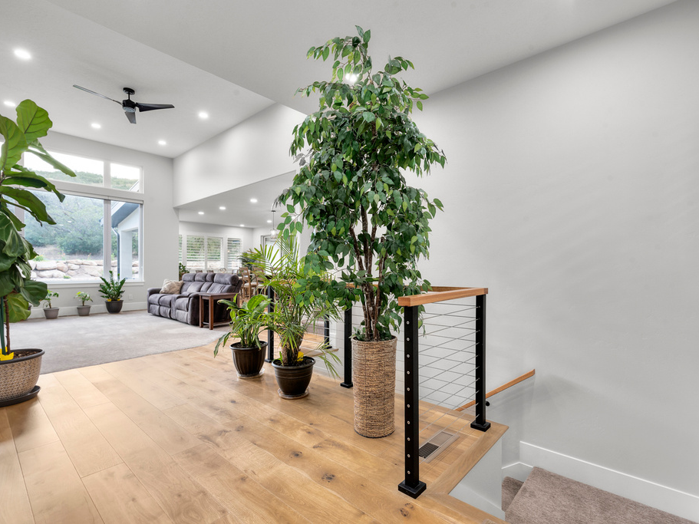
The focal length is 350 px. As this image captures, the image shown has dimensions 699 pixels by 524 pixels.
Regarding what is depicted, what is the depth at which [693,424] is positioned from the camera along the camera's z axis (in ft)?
6.84

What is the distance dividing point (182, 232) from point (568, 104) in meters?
11.2

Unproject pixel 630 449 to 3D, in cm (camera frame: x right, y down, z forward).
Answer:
(190, 126, 228)

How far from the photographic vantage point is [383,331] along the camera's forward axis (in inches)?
80.9

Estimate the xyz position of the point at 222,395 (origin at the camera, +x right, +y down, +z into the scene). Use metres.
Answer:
(-0.96, 1.01, 2.65)

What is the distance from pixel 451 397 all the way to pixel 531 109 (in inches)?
106

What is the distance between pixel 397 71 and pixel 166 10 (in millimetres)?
1724

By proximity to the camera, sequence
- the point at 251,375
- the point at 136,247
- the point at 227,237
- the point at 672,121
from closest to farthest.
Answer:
the point at 672,121 < the point at 251,375 < the point at 136,247 < the point at 227,237

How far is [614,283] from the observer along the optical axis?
238cm

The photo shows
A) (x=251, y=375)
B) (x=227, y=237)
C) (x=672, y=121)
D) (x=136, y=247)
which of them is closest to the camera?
(x=672, y=121)

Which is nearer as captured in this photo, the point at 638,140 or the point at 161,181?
the point at 638,140

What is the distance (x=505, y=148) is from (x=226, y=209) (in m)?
7.53

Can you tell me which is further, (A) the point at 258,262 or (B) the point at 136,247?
(B) the point at 136,247

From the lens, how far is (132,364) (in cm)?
353

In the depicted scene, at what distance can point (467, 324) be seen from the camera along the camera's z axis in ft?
10.8

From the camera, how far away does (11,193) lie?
8.24 ft

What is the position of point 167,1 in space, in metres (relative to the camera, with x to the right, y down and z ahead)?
(-1.18, -1.69, 2.28)

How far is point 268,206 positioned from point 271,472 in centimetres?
750

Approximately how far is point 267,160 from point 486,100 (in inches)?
137

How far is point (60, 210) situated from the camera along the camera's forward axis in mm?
7277

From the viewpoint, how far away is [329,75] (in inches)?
123

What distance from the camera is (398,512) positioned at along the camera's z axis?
4.59 ft

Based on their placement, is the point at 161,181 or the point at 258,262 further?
the point at 161,181
